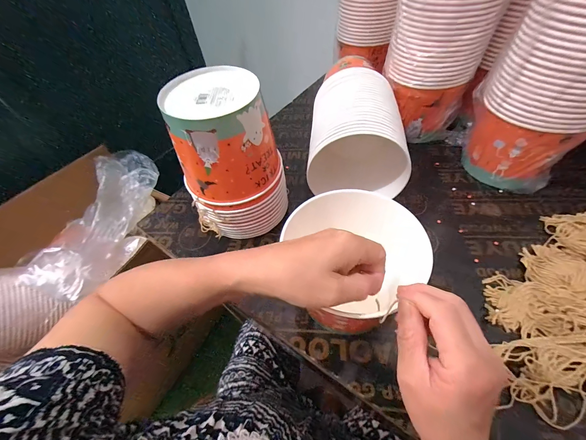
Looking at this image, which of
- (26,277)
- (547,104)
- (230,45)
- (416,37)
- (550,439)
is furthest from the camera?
(230,45)

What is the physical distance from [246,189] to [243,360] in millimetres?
409

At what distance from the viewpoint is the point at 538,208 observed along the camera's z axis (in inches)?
17.98

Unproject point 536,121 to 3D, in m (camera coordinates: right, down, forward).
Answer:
(0.360, -0.146, 0.382)

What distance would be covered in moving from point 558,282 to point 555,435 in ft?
0.598

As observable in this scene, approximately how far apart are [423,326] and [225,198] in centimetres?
31.1

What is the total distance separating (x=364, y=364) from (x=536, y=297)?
0.251 meters

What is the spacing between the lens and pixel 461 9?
398mm

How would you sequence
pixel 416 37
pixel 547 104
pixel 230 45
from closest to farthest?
pixel 547 104 < pixel 416 37 < pixel 230 45

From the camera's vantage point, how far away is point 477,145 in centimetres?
49.2

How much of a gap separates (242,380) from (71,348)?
41.1cm

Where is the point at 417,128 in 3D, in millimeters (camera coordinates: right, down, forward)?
(276, -205, 572)

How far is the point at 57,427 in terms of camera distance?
170mm

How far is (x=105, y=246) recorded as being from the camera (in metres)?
0.689

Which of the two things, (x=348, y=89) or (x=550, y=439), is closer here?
(x=550, y=439)

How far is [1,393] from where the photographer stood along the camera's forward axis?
17.0 centimetres

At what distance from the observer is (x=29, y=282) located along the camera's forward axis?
1.808 ft

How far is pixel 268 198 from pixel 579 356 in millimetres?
430

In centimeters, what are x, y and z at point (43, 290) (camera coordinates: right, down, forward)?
(-54.7, 15.5, 56.1)

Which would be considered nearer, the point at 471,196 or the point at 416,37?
the point at 416,37

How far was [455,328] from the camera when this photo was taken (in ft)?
0.604

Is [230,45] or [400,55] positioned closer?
[400,55]

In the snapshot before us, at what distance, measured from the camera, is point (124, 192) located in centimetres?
80.7
